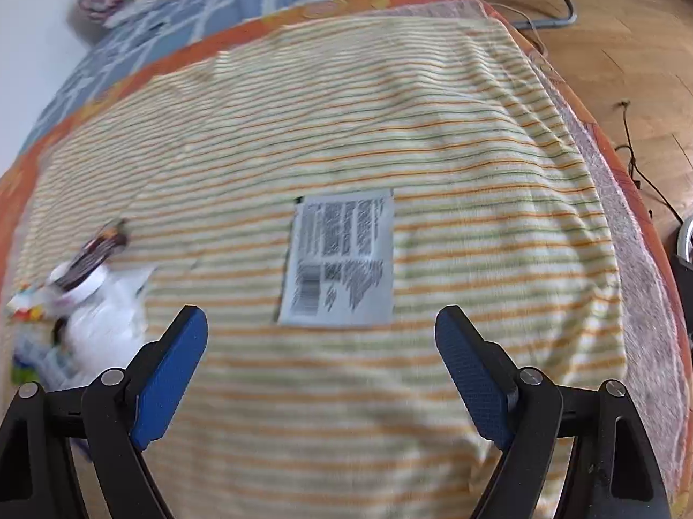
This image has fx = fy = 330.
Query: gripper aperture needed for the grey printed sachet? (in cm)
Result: I'd put it at 5.8 cm.
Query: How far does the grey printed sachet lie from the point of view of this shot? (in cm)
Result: Depth: 17.6 cm.
